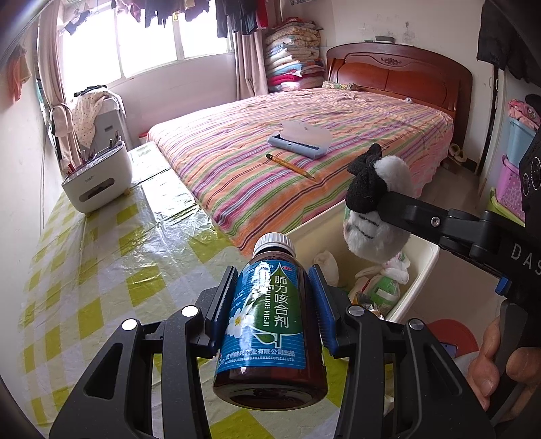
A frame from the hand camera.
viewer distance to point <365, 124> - 0.659 meters.
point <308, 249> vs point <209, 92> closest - Point <308, 249>.
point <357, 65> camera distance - 1.677 meters.
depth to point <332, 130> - 0.602 meters.
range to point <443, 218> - 0.076 meters.
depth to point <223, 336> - 0.075 meters.
